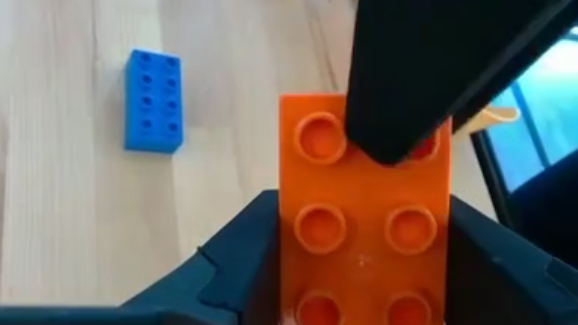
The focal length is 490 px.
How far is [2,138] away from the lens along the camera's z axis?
0.921 ft

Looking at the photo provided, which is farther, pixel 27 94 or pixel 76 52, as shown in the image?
pixel 76 52

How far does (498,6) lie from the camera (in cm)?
6.7

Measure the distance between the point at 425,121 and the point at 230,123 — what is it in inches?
11.62

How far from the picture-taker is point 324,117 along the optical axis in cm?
9.2

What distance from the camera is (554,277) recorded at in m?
0.066

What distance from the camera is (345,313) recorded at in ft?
0.311

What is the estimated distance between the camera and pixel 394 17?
0.076 metres

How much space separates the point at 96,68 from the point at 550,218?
820 mm

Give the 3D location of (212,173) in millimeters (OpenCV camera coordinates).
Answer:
(-52, 7, 343)

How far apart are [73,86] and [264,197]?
0.842 ft

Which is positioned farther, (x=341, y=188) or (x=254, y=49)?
(x=254, y=49)

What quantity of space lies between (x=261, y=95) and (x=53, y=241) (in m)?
0.185

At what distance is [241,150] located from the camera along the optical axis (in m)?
0.363

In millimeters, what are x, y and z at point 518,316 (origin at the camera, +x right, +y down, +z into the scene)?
(30, 20, 64)

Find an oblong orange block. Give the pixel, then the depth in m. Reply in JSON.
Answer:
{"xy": [365, 260], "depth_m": 0.093}

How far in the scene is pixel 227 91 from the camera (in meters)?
0.377

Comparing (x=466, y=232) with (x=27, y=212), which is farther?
(x=27, y=212)
